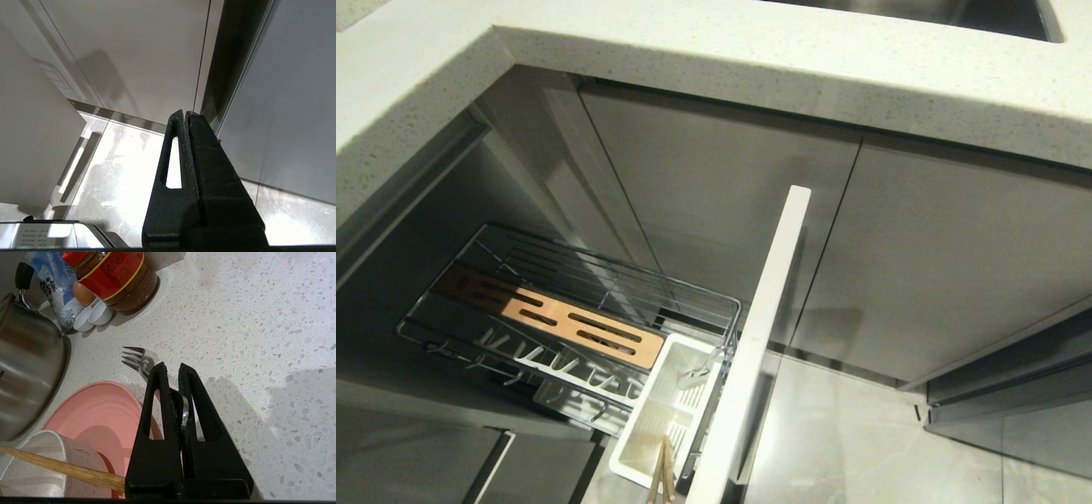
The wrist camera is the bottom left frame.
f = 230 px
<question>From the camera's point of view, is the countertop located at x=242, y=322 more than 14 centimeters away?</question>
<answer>yes</answer>
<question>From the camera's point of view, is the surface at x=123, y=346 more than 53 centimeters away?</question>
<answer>no</answer>
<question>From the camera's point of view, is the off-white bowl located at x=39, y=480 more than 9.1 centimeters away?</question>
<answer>yes</answer>
